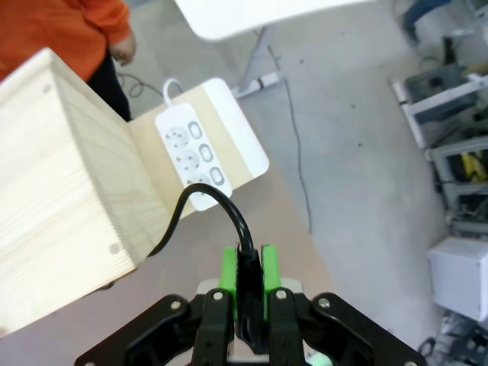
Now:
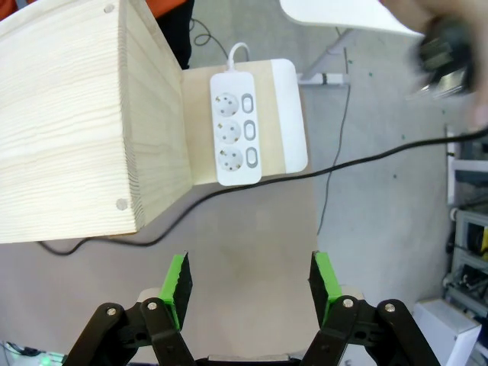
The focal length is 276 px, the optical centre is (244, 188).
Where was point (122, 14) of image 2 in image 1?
[59, 89]
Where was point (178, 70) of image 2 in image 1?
[123, 124]
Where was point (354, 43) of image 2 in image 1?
[274, 39]
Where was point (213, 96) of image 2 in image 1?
[162, 135]
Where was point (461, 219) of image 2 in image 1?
[438, 157]
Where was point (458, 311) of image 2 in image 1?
[471, 240]
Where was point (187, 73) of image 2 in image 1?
[133, 124]
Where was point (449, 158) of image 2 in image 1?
[403, 106]
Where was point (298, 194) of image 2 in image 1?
[272, 193]
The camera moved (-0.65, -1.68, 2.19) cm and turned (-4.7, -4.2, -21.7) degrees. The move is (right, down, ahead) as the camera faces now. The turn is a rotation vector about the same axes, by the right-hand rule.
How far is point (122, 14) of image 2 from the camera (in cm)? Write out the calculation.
Same point in image 1: (59, 89)
Lens distortion: too large to triangulate
Depth by eye ~ 15.9 cm
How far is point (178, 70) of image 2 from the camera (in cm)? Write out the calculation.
Same point in image 1: (123, 124)
Lens distortion: too large to triangulate
Depth by eye ~ 40.0 cm
